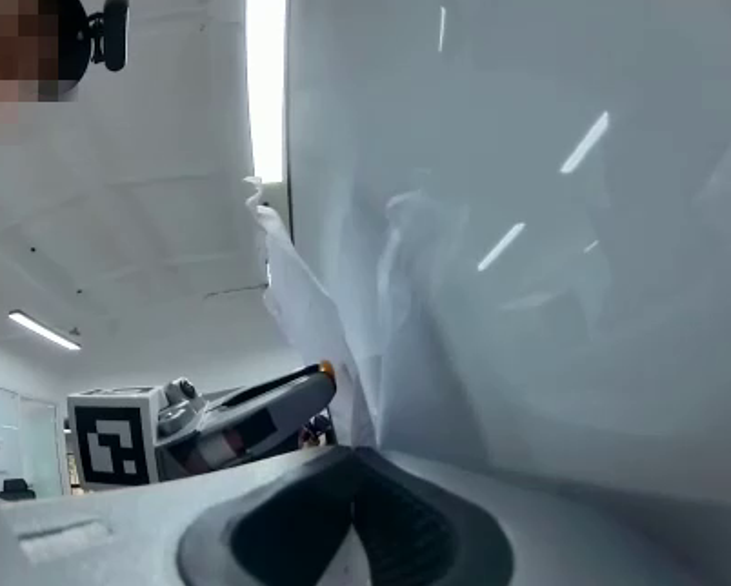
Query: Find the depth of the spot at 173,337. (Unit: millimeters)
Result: Roughly 4046 millimeters
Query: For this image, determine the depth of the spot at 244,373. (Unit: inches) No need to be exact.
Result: Roughly 164 inches
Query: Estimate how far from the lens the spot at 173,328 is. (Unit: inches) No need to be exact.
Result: Roughly 160 inches
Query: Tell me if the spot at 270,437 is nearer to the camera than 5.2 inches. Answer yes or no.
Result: No
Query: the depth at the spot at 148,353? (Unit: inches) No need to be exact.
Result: Roughly 151 inches
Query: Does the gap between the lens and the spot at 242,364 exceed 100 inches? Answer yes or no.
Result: Yes
